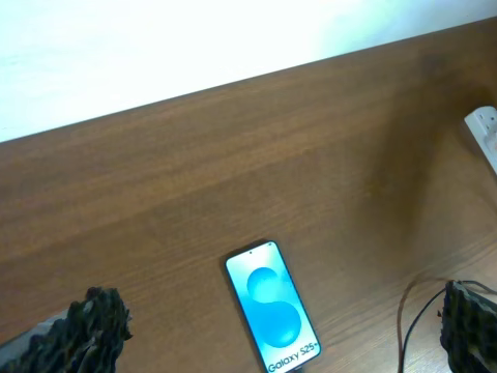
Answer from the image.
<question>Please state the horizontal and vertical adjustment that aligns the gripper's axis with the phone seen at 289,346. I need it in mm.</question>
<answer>right 3 / down 295</answer>
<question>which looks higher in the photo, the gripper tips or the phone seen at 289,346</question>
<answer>the gripper tips</answer>
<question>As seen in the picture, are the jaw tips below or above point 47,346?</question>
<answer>above</answer>
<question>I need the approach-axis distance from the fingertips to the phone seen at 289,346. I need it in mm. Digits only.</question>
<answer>221</answer>
